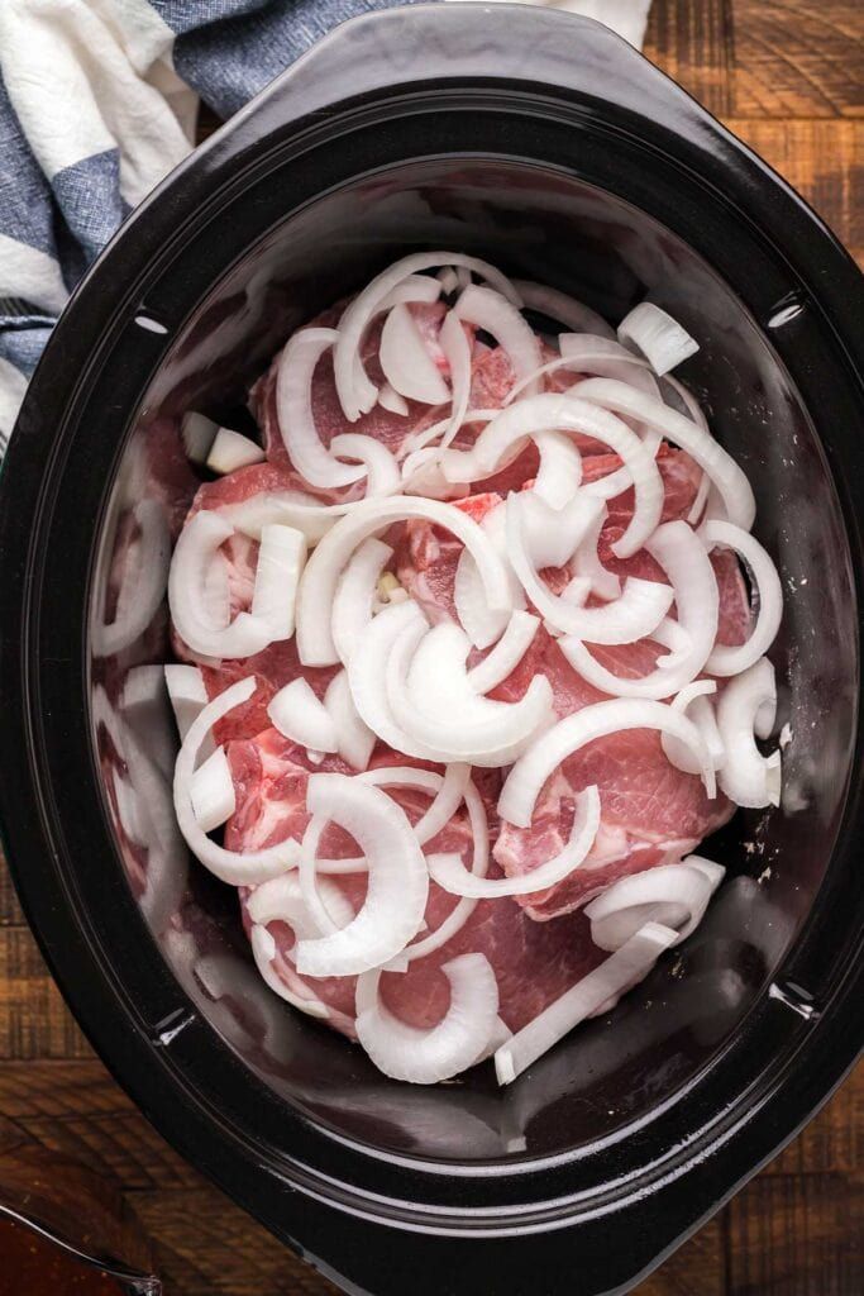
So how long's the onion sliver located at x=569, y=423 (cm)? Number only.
7.9

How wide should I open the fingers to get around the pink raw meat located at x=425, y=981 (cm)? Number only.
8.6

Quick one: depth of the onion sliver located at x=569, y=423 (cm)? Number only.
52.9

